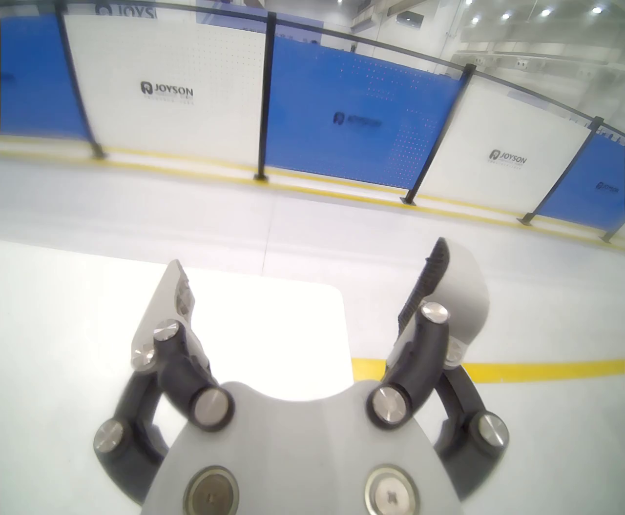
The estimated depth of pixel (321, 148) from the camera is 1.98 m.
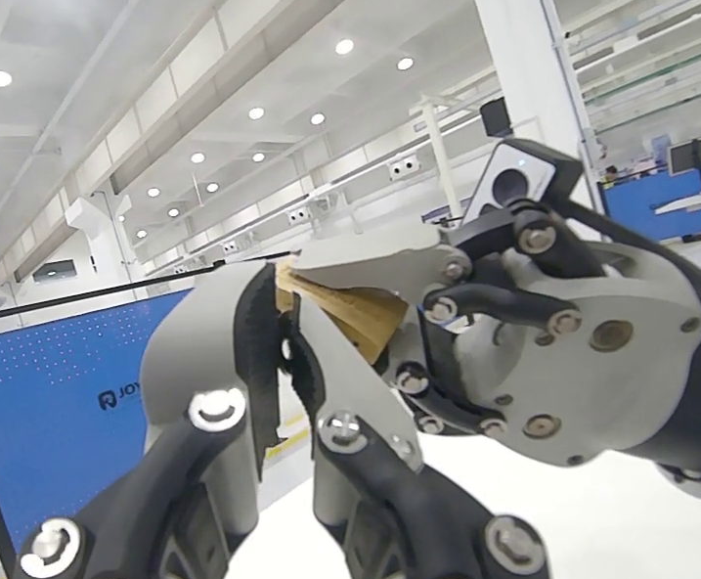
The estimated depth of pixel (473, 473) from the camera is 0.60 m.
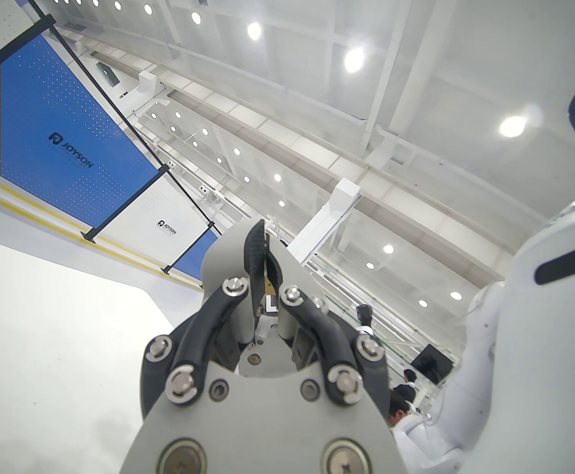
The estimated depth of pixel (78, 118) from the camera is 1.57 m.
